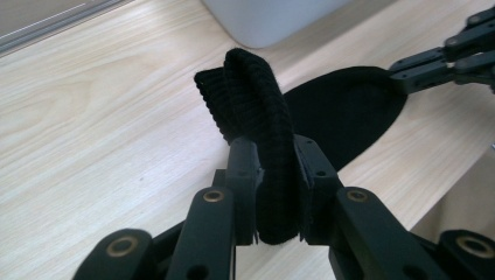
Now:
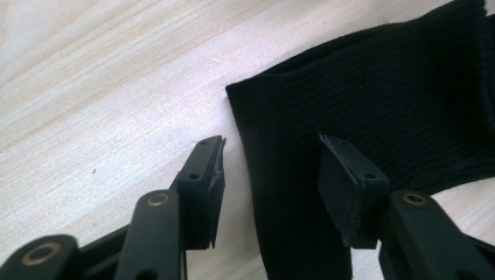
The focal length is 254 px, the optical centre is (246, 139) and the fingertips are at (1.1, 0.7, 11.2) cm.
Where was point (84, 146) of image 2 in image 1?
[135, 164]
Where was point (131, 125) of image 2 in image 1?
[164, 150]
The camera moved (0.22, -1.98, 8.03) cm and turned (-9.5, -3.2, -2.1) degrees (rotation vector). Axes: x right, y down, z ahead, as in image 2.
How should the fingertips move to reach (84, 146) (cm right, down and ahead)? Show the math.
In image 1: (135, 164)
Lens distortion: small
Corrected for the turn = (135, 164) rotated by (9.5, 3.2, 2.1) degrees = (152, 118)
Parallax in x = 152 - 84 = 68 px
Pixels from centre = 152 - 246 = -94 px
Depth = (focal length * move right - pixels from centre * move ahead) / parallax = (254 * 0.22 - (-94) * 8.03) / 68 = (55.88 - (-754.82)) / 68 = 810.7 / 68 = 11.9 cm
Right of the camera = (x - centre x) * depth / focal length = (84 - 246) * 11.9 / 254 = -7.6 cm
Down from the camera = (y - centre y) * depth / focal length = (146 - 139) * 11.9 / 254 = 0.3 cm
From the fingertips = (right, down, depth) - fingertips = (-7.6, 0.3, 11.9) - (1.1, 0.7, 11.2) = (-8.7, -0.4, 0.7) cm
Between the fingers? no
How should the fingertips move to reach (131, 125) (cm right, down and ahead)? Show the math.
In image 1: (164, 150)
Lens distortion: small
Corrected for the turn = (164, 150) rotated by (9.5, 3.2, 2.1) degrees = (179, 105)
Parallax in x = 179 - 131 = 48 px
Pixels from centre = 179 - 246 = -67 px
Depth = (focal length * move right - pixels from centre * move ahead) / parallax = (254 * 0.22 - (-67) * 8.03) / 48 = (55.88 - (-538.01)) / 48 = 593.89 / 48 = 12.4 cm
Right of the camera = (x - centre x) * depth / focal length = (131 - 246) * 12.4 / 254 = -5.6 cm
Down from the camera = (y - centre y) * depth / focal length = (125 - 139) * 12.4 / 254 = -0.7 cm
From the fingertips = (right, down, depth) - fingertips = (-5.6, -0.7, 12.4) - (1.1, 0.7, 11.2) = (-6.7, -1.4, 1.2) cm
Between the fingers? no
